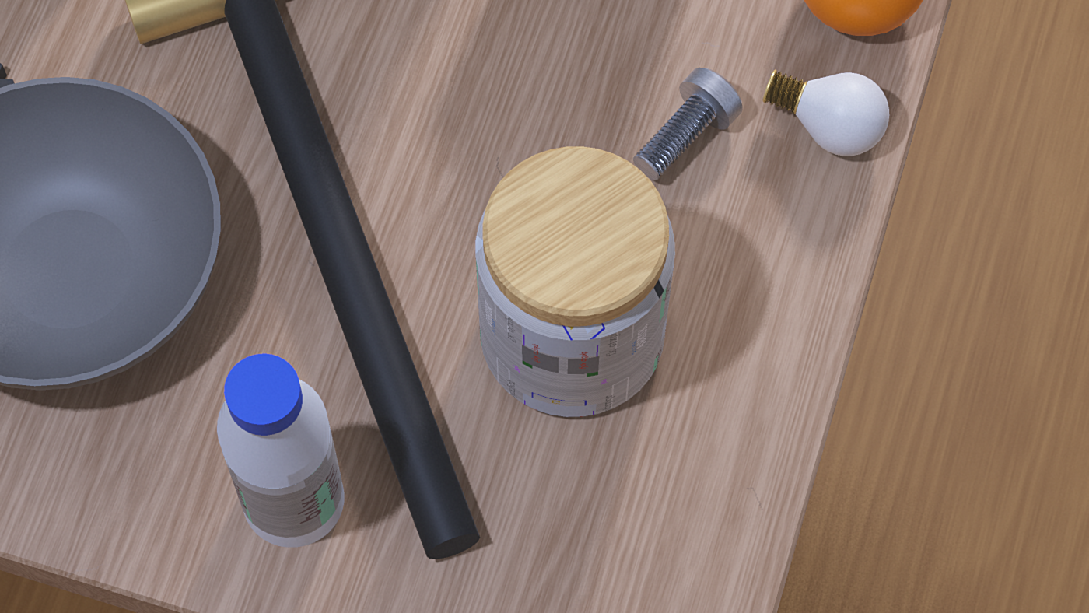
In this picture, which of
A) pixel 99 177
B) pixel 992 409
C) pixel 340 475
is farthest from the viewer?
pixel 992 409

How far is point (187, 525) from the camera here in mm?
1103

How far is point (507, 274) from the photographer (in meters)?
1.02

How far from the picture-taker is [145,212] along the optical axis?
1.15m

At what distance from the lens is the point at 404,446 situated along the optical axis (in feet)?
3.58

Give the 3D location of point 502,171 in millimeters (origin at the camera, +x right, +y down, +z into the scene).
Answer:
(-20, -64, 1171)

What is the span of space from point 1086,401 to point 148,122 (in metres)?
1.15

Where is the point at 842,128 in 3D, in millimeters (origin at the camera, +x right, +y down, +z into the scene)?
(138, -82, 1144)

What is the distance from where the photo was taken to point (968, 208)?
7.047ft

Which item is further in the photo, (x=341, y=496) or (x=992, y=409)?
(x=992, y=409)

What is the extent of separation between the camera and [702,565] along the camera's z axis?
109.6cm

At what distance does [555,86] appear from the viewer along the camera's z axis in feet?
3.90

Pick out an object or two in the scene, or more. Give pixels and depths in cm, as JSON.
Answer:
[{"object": "jar", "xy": [574, 281], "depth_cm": 102.1}, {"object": "bulb", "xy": [834, 110], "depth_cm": 114.4}]

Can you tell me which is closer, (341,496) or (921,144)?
(341,496)

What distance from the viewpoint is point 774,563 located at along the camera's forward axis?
1097mm

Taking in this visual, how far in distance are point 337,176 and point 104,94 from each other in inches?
4.44

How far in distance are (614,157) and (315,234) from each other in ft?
0.54

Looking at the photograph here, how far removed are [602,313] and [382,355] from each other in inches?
5.23
